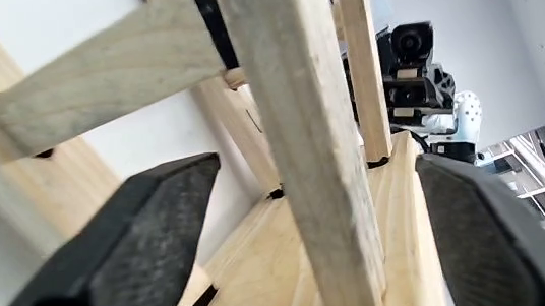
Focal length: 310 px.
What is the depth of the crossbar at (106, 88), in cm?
9.7
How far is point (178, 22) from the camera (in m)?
0.09
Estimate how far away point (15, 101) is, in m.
0.11
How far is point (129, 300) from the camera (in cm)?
5.8
